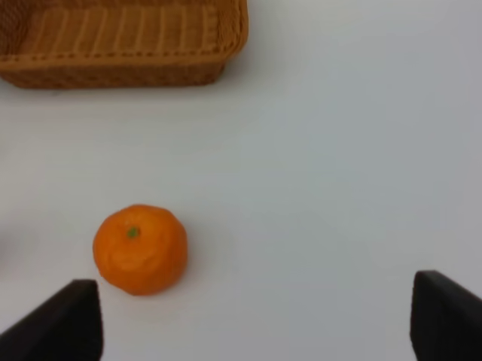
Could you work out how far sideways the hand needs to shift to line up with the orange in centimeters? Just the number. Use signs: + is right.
-7.8
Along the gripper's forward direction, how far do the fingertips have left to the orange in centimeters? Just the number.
19.7
